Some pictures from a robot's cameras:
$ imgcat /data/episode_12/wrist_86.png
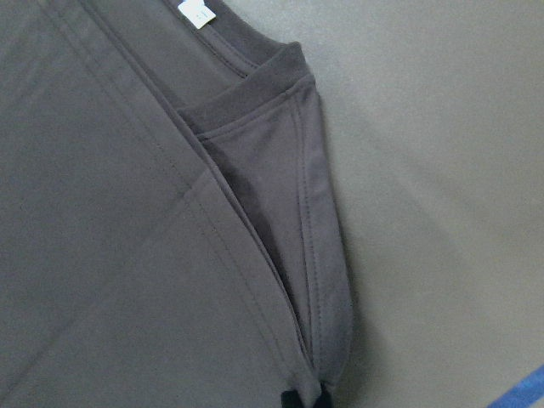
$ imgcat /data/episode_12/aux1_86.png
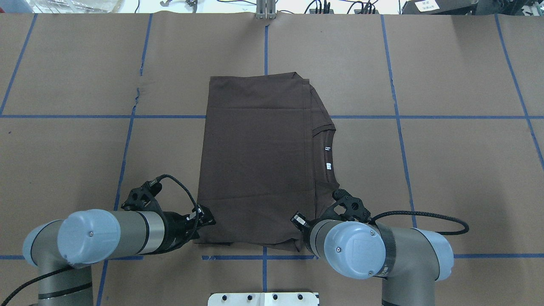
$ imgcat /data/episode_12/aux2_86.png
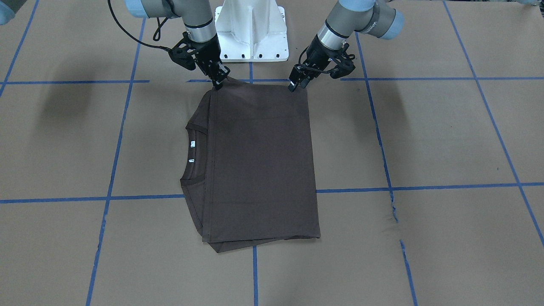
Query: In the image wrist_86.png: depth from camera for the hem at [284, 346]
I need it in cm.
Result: Approximately 17.7 centimeters.
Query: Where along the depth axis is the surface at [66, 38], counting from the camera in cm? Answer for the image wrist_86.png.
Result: About 24.5 centimeters from the camera.
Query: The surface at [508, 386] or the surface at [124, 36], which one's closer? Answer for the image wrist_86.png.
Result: The surface at [508, 386] is closest.
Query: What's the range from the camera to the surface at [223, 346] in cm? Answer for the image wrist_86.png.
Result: About 19.5 centimeters.
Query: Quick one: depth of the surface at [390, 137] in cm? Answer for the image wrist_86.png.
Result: Somewhere near 19.1 centimeters.
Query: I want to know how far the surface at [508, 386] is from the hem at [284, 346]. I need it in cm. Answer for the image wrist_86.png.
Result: Roughly 10.0 centimeters.
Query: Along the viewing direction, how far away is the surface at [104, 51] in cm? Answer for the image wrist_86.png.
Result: Estimated at 23.6 centimeters.
